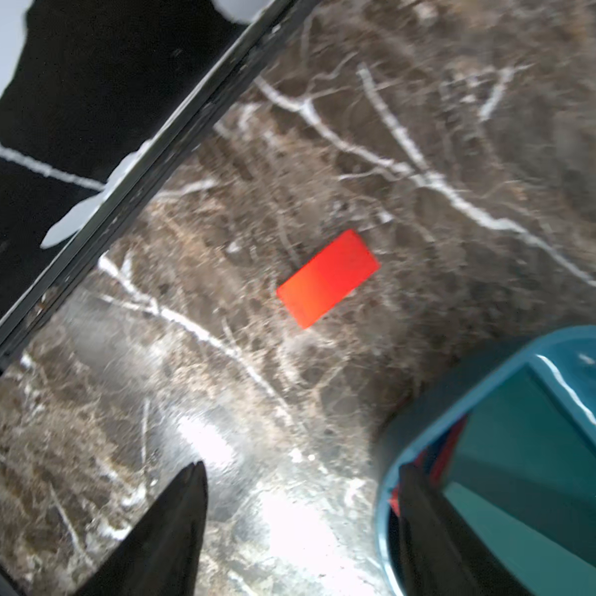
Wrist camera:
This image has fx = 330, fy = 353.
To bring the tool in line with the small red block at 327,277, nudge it right.
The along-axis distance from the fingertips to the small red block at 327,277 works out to 119 mm.
